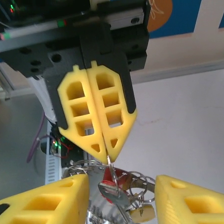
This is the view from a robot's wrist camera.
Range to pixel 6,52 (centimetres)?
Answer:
Approximately 11.9 cm.
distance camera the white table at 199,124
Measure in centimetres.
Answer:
65.5 cm, roughly.
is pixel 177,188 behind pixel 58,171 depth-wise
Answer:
No
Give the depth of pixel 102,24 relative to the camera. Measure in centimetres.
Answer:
That's 12.2 cm.
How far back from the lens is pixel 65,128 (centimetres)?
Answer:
I'd estimate 11.9 cm.
